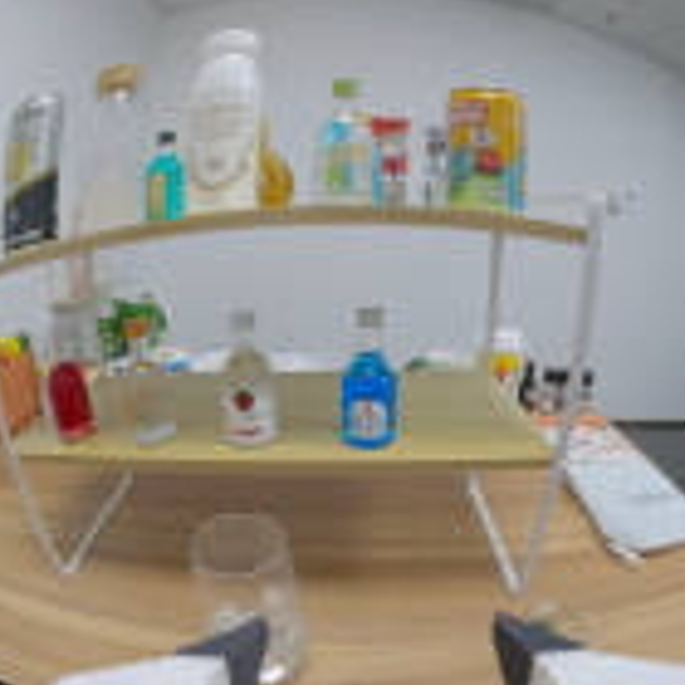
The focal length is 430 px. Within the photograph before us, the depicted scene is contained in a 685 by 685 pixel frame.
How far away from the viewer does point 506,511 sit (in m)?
0.461

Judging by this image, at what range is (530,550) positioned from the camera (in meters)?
0.307

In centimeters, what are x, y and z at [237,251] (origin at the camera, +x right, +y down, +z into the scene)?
(-52.0, -46.2, 205.5)

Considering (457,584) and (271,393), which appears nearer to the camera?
(271,393)

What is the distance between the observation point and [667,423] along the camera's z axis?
7.312 ft

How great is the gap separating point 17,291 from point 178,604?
4.193ft

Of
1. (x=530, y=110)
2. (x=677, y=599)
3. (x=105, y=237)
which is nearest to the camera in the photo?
(x=105, y=237)

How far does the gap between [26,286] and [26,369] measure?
654 mm

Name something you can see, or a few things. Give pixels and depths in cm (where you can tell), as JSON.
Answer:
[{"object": "tall white bottle", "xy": [227, 114], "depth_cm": 24.5}, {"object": "white two-tier rack", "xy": [291, 217], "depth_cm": 24.7}, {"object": "yellow can", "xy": [481, 144], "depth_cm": 24.6}, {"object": "green-capped bottle", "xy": [340, 134], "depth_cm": 25.6}, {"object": "red label", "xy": [247, 393], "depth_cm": 29.3}, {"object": "empty clear glass", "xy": [247, 584]}]

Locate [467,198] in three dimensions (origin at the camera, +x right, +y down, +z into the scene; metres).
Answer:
(0.079, -0.097, 0.262)

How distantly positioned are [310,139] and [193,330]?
3.709 feet

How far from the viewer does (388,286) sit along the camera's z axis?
2088 mm

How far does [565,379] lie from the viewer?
0.731 m

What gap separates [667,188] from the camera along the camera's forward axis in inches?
73.80

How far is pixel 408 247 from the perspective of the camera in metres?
2.037

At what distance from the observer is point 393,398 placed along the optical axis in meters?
0.300

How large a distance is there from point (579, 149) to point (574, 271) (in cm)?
70.3

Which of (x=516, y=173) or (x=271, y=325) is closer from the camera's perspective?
(x=516, y=173)
